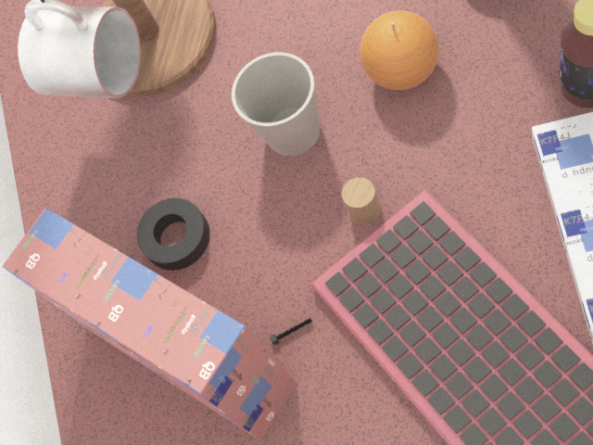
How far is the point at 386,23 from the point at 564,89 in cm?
16.6

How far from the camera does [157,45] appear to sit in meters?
0.990

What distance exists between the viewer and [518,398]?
76.9 cm

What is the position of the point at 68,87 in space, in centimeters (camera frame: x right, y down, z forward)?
(-20.0, -11.8, 86.7)

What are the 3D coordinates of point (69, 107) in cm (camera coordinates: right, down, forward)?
(-23.1, -11.7, 100.2)

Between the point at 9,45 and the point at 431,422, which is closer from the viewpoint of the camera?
the point at 431,422

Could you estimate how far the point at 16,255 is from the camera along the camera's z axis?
756 millimetres

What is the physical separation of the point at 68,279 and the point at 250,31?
365 mm

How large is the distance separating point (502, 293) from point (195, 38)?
40.3cm

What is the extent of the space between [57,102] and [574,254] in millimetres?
533

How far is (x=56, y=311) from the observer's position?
910 mm

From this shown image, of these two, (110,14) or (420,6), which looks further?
(420,6)

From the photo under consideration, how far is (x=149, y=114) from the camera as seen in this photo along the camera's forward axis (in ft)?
3.201

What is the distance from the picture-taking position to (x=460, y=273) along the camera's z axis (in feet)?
2.683

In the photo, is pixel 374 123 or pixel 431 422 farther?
pixel 374 123

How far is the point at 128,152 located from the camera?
0.963m

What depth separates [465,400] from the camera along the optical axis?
77.5cm
